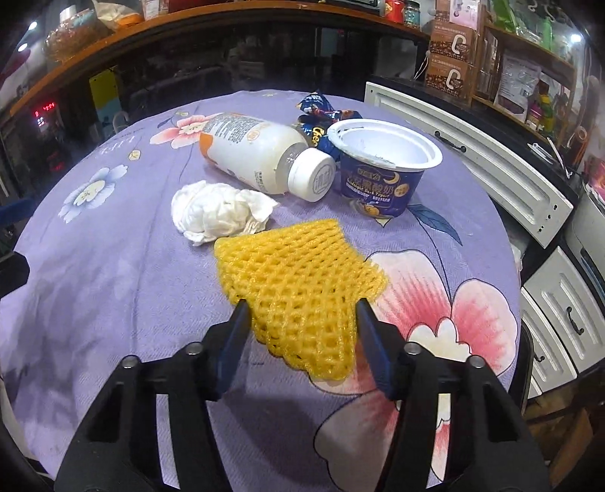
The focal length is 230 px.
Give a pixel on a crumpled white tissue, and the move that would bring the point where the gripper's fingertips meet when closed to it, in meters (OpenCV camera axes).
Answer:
[216,212], offset (-0.059, -0.058, 0.016)

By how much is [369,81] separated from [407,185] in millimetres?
793

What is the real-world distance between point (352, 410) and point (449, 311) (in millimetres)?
90

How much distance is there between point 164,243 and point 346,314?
148mm

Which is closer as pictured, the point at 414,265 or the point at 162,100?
the point at 414,265

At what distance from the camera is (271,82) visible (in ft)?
4.077

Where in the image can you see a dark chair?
(526, 356)

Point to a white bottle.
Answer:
(253, 148)

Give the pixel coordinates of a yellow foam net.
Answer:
[295, 273]

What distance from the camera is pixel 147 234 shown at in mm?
170

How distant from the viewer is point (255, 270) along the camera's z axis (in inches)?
4.87

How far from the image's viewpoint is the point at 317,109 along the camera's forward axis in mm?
222

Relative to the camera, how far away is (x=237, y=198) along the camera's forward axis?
0.152 meters

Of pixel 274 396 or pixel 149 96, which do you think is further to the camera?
pixel 149 96

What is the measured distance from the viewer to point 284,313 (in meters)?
0.108

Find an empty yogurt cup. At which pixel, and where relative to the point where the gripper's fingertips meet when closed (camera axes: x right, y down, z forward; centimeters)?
[382, 170], offset (5.3, -8.7, 1.9)

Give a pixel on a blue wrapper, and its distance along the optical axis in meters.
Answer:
[318, 106], 0.240 meters

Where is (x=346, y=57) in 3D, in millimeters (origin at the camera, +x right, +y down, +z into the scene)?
(266, -1131, 1054)

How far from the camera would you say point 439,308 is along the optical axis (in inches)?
5.13

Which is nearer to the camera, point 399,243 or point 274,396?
point 274,396

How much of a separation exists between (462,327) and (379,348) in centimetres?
8.8

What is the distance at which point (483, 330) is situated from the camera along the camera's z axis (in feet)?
0.380

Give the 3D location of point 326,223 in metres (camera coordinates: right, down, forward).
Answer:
(0.016, -0.015, 0.160)
